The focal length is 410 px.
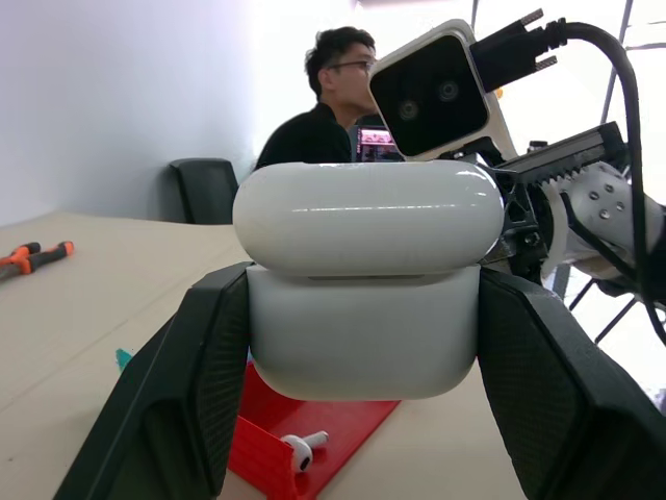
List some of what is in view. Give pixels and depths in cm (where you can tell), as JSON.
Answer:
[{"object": "person", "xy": [328, 110]}, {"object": "open white case", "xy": [366, 286], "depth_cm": 8.6}, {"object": "loose earbud", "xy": [301, 449]}]

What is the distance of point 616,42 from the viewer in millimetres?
144

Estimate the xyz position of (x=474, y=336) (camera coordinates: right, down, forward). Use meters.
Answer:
(0.031, 0.019, 0.089)

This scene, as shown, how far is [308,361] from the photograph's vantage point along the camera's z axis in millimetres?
88

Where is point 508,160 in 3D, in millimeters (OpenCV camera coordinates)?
(73, -37, 168)

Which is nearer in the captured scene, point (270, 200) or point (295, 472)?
point (270, 200)

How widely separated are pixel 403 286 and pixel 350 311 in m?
0.012

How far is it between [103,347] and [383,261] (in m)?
0.338

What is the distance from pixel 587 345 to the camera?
6.4 centimetres

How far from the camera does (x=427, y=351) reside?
0.282 ft

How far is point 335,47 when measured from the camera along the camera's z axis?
1.023 metres

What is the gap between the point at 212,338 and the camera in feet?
0.223

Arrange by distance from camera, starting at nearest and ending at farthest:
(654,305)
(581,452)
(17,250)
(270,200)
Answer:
(581,452) < (270,200) < (654,305) < (17,250)

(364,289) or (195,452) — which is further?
(364,289)

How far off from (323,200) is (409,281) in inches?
0.97

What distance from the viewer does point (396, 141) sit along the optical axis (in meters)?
0.183

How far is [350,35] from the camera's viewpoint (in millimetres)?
1019
